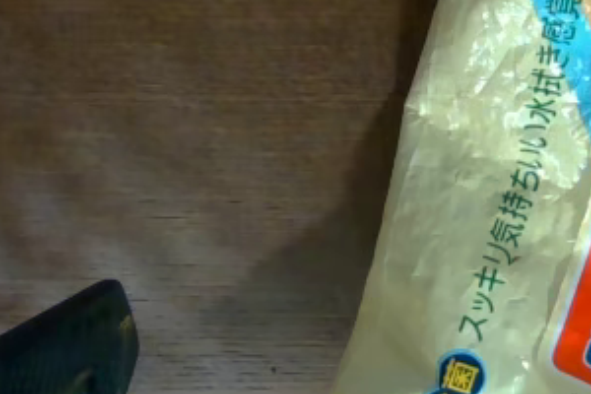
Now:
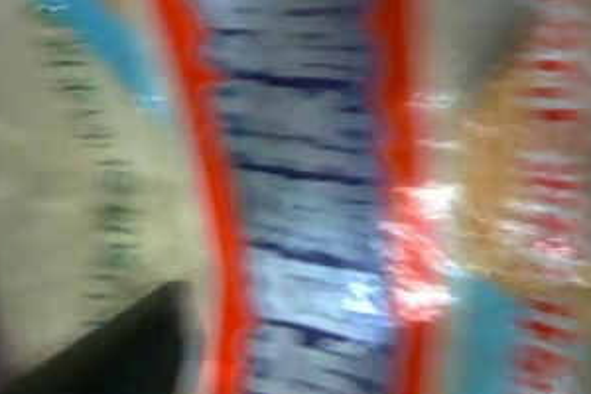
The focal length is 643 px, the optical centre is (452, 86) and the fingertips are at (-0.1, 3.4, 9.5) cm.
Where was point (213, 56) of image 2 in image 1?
out of view
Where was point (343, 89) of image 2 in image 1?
out of view
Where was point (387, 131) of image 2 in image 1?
out of view
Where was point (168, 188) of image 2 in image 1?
[561, 192]
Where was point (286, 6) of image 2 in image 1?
out of view
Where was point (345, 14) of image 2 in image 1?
out of view
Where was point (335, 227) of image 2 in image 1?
out of view
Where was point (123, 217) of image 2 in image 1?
[517, 204]
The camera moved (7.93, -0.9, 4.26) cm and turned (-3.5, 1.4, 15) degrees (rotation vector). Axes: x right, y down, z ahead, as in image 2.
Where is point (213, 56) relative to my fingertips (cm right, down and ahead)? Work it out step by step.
In image 1: out of view, so can't triangulate
Depth ~ 9.4 cm
Right of the camera = (x - centre x) * depth / focal length = (213 - 452) * 9.4 / 643 = -3.5 cm
Down from the camera = (y - centre y) * depth / focal length = (56 - 86) * 9.4 / 643 = -0.4 cm
From the fingertips = (right, down, depth) - fingertips = (-3.5, -0.4, 9.4) - (-0.1, 3.4, 9.5) = (-3.4, -3.8, -0.1) cm
Would the fingertips close on that exact spot? no
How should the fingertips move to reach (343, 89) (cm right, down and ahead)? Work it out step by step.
In image 1: out of view, so can't triangulate
Depth ~ 8.9 cm
Right of the camera = (x - centre x) * depth / focal length = (343 - 452) * 8.9 / 643 = -1.5 cm
Down from the camera = (y - centre y) * depth / focal length = (89 - 86) * 8.9 / 643 = 0.0 cm
From the fingertips = (right, down, depth) - fingertips = (-1.5, 0.0, 8.9) - (-0.1, 3.4, 9.5) = (-1.4, -3.4, -0.6) cm
Would the fingertips close on that exact spot? no
